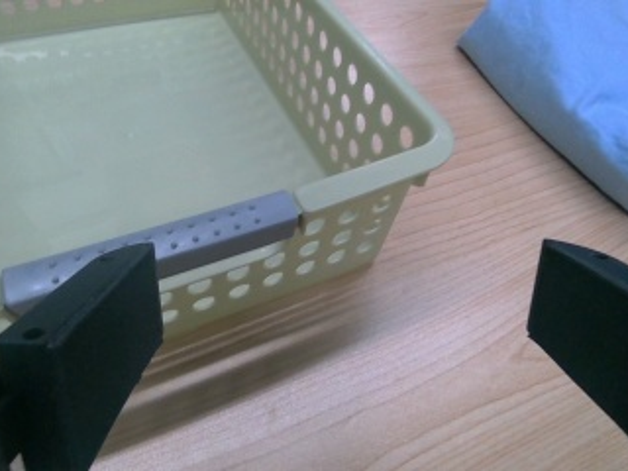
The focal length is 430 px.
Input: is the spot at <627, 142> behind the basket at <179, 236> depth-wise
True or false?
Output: True.
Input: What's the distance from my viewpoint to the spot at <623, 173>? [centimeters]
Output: 23.7cm.
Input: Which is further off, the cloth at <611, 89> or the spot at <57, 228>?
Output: The cloth at <611, 89>.
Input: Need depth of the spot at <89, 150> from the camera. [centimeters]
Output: 24.5cm.
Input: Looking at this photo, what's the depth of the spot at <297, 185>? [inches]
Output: 9.6in.
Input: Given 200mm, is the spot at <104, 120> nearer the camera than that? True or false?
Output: False.
